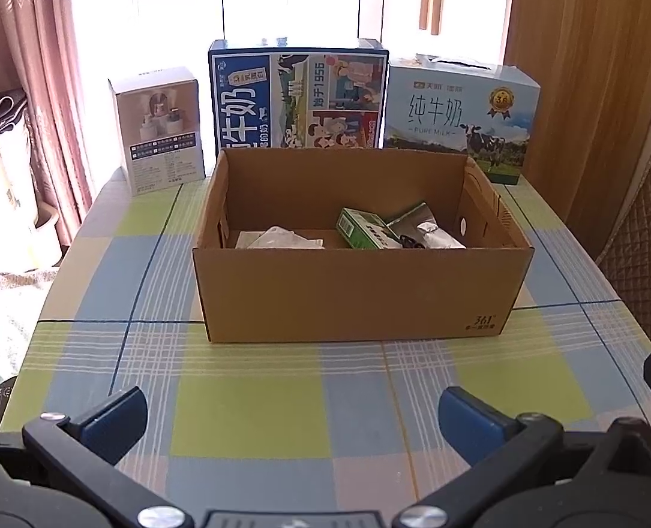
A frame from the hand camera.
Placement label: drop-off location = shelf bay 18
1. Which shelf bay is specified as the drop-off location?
Shelf bay 18
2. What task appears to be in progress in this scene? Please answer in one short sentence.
The gripper appears to be positioned to pick items out of or place items into an open container on a table.
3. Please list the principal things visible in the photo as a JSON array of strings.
["open cardboard box", "milk boxes", "white box with a product picture", "small green and white box", "checked tablecloth", "pink curtain", "window", "wooden panel", "gripper fingers"]
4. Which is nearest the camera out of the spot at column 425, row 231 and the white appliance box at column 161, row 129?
spot at column 425, row 231
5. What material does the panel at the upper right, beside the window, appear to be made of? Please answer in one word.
Wood
